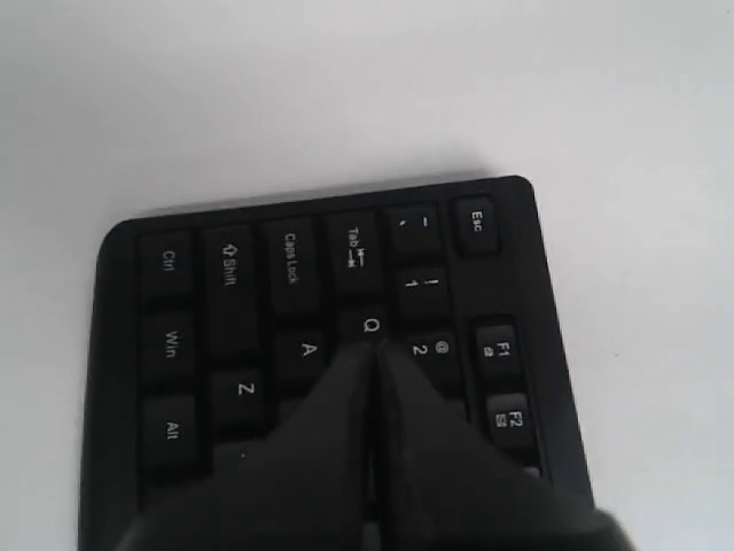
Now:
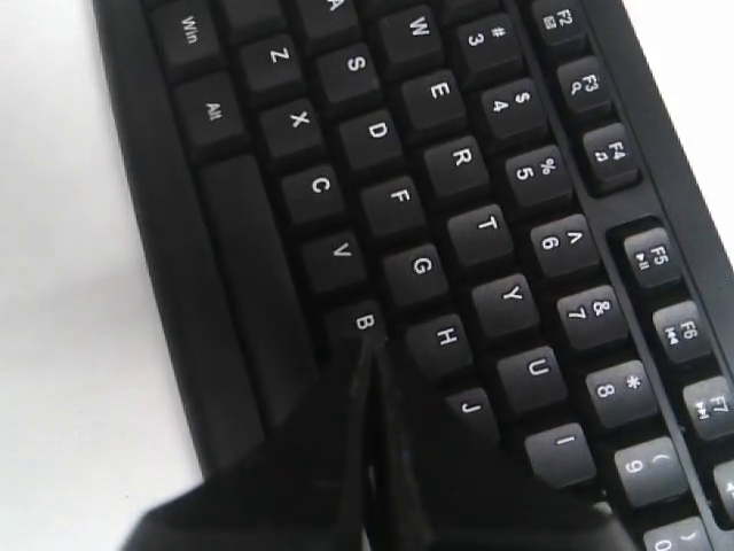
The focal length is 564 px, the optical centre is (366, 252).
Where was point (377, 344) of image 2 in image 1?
on the gripper
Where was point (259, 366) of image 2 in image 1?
out of view
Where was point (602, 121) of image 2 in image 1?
hidden
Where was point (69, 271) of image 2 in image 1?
[10, 533]
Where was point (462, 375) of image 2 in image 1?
out of view
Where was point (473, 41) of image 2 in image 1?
hidden
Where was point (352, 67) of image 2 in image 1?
hidden
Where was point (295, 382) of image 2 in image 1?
out of view
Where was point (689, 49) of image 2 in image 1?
[639, 443]
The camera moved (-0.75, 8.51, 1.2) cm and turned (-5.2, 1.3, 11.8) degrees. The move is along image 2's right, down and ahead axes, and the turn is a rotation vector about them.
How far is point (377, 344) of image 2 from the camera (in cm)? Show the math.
Match in image 1: it moves with the camera, so can't triangulate
Depth ≈ 11.2 cm
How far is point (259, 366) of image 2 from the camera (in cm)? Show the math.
Match in image 1: out of view, so can't triangulate
Depth ≈ 14.5 cm
